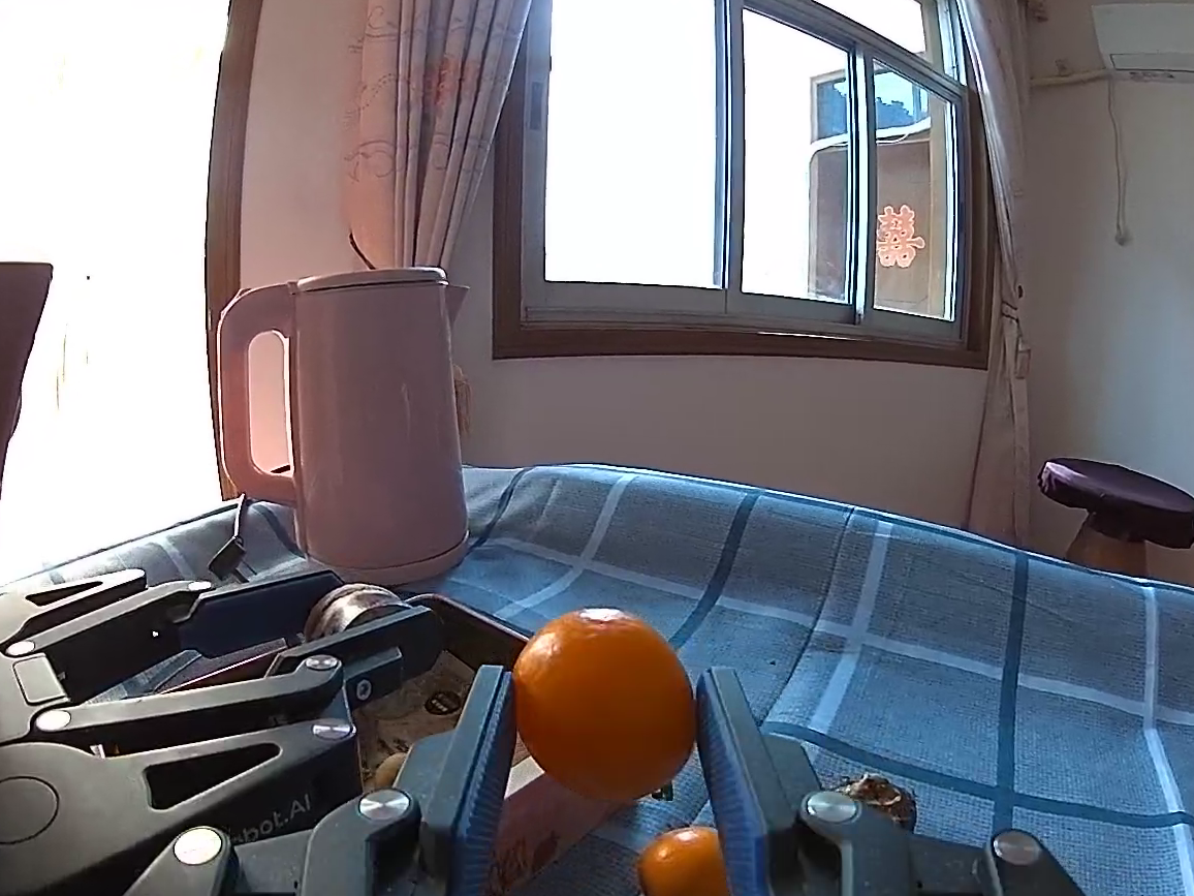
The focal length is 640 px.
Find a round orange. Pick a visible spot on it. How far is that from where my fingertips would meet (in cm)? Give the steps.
Where the fingertips would meet: pixel (605, 695), depth ≈ 12.9 cm
Round orange: pixel (602, 692), depth ≈ 11.1 cm
Ahead = object depth − fingertip depth = 11.1 − 12.9 = -1.8 cm
Right of the fingertips ≈ -0.1 cm
Down from the fingertips ≈ -0.6 cm
Total distance = √(ahead² + right² + down²) = √((-1.8)² + (-0.1)² + (-0.6)²) = 1.9 cm
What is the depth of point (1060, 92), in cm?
157.4
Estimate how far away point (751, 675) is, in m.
0.352
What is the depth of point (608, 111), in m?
1.229
